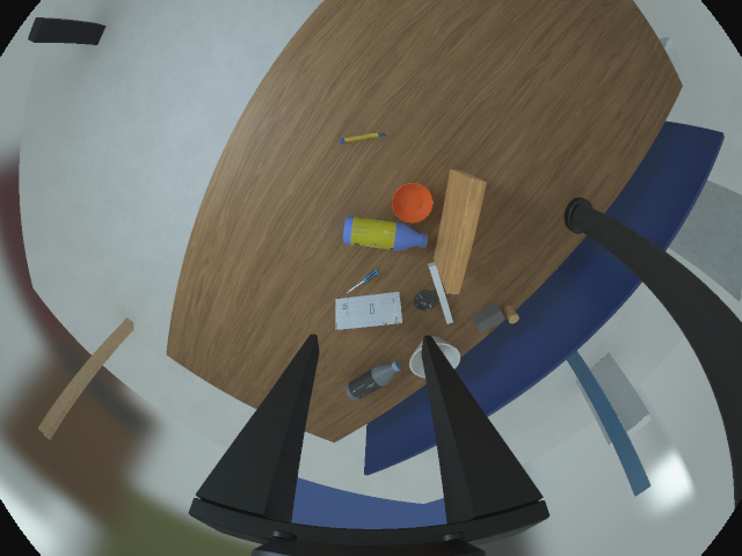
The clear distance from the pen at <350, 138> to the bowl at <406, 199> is 105 mm.
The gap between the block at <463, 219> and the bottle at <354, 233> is 30 mm.
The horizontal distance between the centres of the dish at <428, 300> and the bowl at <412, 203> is 242 mm.
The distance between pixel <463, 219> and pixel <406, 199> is 158 mm.
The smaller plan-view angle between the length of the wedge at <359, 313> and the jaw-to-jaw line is 10°.
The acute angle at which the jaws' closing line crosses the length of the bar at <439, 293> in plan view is 67°.
